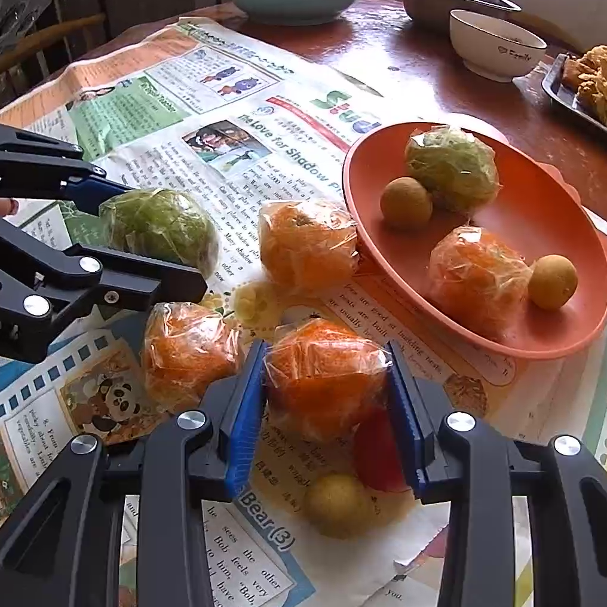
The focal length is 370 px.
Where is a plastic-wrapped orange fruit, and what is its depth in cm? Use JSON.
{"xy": [327, 375], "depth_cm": 9.9}
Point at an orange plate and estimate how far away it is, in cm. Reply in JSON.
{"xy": [536, 216], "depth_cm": 18.8}
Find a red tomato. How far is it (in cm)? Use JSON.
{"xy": [377, 462], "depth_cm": 10.2}
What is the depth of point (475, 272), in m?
0.13
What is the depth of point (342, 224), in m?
0.14
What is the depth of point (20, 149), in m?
0.12
